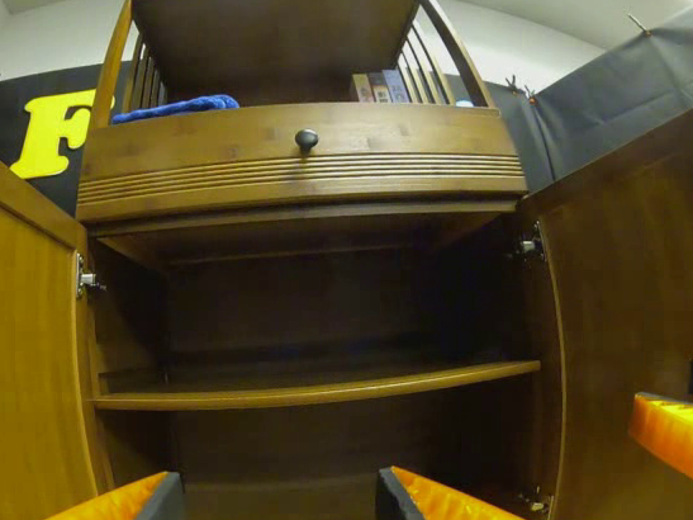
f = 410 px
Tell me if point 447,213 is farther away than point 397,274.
no
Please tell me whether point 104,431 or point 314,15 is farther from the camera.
point 314,15
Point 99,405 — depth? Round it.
14in
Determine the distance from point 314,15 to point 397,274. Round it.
26in
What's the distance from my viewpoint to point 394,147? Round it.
19in
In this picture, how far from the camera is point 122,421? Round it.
18in
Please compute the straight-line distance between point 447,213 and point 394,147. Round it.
5in
